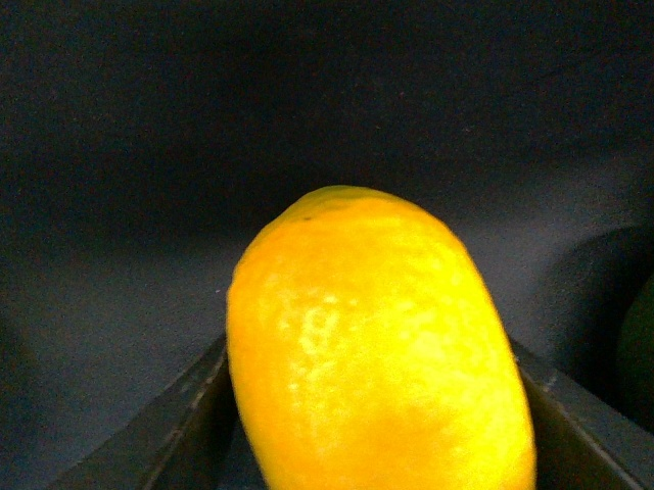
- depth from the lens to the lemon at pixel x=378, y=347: 6.3 cm
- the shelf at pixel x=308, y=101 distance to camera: 13.2 cm
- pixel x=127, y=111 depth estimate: 13.1 cm
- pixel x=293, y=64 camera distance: 13.3 cm
